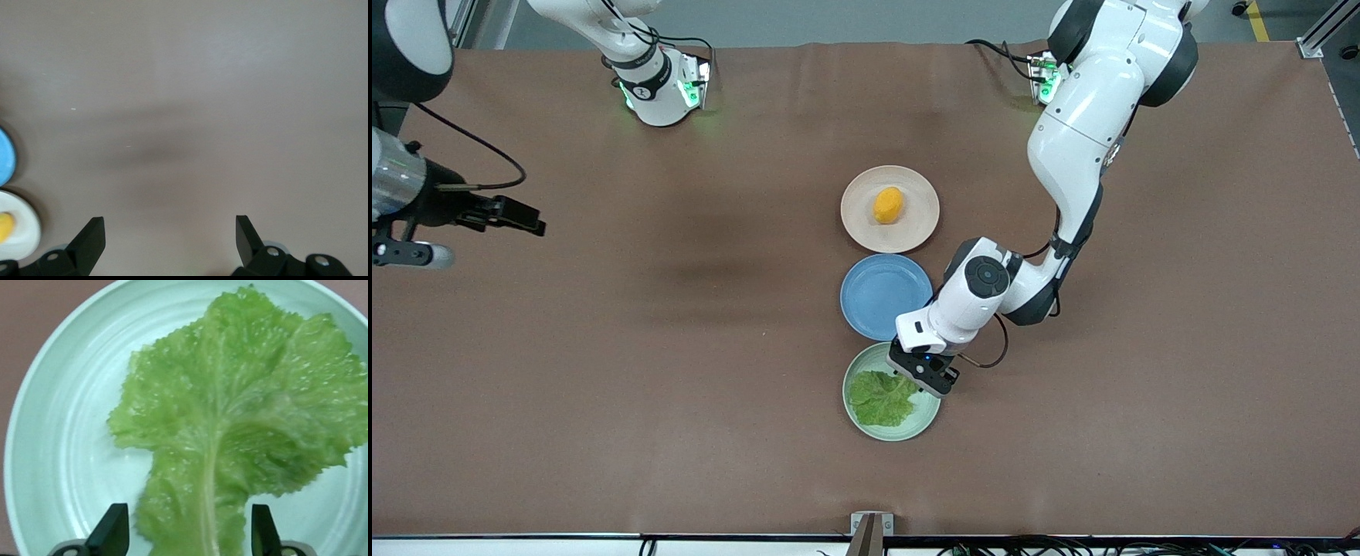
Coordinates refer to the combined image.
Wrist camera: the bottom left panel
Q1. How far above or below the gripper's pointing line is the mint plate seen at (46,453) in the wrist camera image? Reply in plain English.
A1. Should be 0.038m up.

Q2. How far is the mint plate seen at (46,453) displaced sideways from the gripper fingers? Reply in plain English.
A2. Something like 0.068m to the left.

